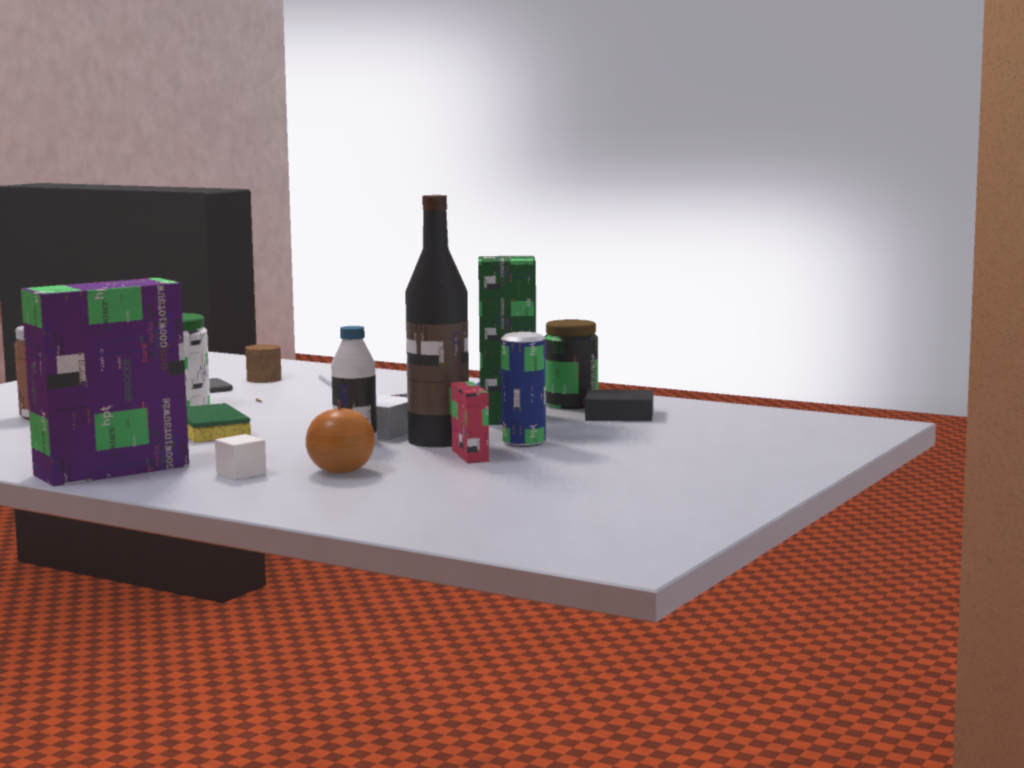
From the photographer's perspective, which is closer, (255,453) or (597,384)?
(255,453)

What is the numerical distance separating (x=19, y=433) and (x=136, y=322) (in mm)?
353

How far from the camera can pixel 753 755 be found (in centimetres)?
311.7

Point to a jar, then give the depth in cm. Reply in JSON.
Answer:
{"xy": [570, 362], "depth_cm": 215.3}

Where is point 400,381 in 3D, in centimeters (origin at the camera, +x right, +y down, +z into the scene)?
(-16.6, -0.4, 239.3)

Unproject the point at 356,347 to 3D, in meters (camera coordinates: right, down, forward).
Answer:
(-0.187, -0.044, 1.939)

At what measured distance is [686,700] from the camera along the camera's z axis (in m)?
3.400

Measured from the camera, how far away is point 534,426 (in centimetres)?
193.7

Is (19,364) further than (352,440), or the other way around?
(19,364)

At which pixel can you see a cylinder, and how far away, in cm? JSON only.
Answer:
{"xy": [263, 363], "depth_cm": 238.6}

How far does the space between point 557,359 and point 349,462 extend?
1.487ft

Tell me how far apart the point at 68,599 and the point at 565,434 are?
8.125 ft

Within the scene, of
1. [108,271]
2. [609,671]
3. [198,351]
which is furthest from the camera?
[108,271]

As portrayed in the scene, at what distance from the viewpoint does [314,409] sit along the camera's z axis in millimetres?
2188

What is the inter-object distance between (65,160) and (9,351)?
5.258ft

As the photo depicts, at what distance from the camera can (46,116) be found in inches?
222.15

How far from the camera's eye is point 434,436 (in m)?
1.944

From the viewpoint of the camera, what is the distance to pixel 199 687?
137.91 inches

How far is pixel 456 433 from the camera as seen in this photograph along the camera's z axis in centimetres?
190.2
